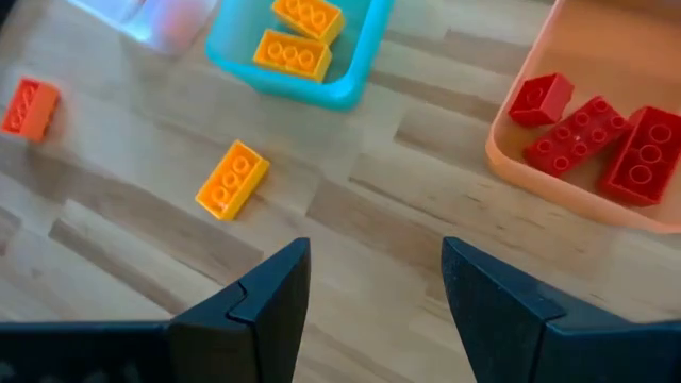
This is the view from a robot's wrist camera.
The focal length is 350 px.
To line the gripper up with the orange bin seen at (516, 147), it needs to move thirteen centimetres to the right.
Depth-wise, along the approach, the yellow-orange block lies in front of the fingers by nineteen centimetres.
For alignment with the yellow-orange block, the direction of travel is left.
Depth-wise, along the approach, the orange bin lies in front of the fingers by eighteen centimetres.
